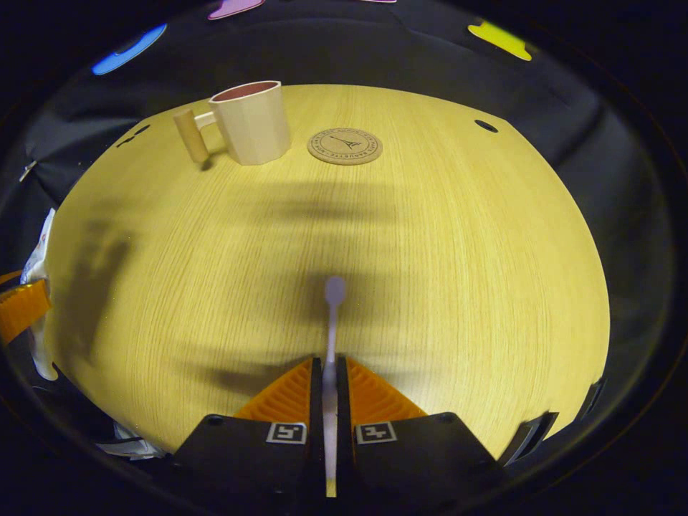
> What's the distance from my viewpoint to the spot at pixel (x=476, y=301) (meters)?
Looks like 0.164 m.
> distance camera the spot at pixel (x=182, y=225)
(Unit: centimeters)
19.1 cm, roughly.
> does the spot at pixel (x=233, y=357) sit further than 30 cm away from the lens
No
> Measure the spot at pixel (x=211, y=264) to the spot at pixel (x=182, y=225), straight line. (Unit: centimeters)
I get 7.2 cm.
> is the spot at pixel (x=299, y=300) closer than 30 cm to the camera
Yes
